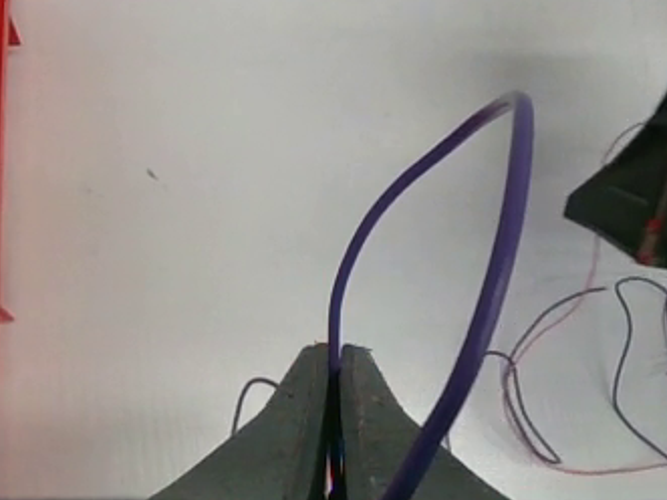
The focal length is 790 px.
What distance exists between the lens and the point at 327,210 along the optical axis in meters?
0.430

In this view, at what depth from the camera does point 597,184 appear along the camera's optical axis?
1.226ft

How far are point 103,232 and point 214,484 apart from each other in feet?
1.127

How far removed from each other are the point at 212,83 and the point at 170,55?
0.028 meters

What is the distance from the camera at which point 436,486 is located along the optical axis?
0.080 m

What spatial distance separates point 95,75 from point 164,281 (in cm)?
12.1

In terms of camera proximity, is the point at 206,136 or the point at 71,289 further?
the point at 206,136

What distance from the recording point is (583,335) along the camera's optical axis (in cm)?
43.6

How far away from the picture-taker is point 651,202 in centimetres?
33.4

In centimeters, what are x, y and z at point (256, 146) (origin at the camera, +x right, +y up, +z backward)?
(-4.6, 5.6, -43.3)

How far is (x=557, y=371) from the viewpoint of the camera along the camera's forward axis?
428 mm

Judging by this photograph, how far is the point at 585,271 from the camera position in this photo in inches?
17.60

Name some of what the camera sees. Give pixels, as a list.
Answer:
- thin purple wire (506,234)

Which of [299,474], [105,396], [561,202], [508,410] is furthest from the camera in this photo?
[561,202]

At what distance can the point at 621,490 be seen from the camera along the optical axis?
0.417 m

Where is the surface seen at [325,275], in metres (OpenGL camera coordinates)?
(-0.008, -0.015, -0.420)

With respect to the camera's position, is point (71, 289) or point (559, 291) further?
point (559, 291)

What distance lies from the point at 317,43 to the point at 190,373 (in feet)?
0.664
